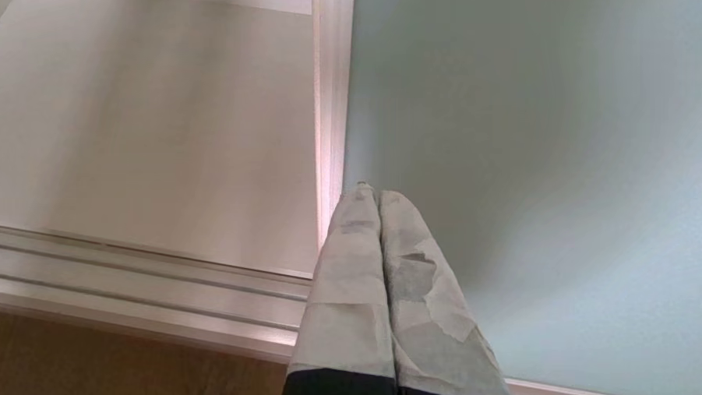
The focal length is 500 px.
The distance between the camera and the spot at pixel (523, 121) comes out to 248 millimetres.
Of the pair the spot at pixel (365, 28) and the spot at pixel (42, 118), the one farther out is the spot at pixel (42, 118).
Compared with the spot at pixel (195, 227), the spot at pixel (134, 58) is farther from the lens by 135 millimetres.
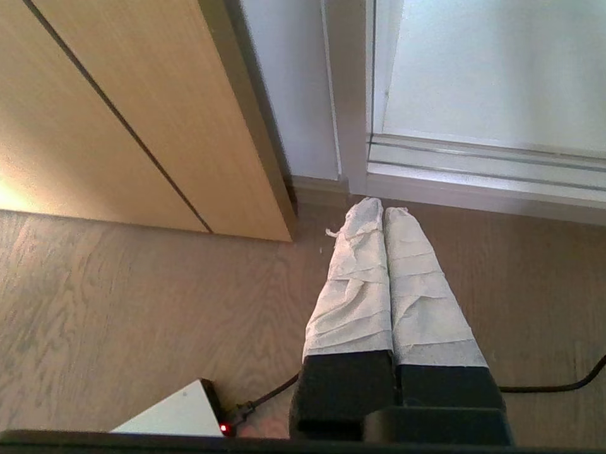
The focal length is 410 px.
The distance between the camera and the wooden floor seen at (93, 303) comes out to 757 millimetres.
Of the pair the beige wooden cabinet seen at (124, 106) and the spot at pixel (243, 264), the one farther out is the spot at pixel (243, 264).
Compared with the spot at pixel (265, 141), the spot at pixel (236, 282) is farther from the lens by 214 millimetres.
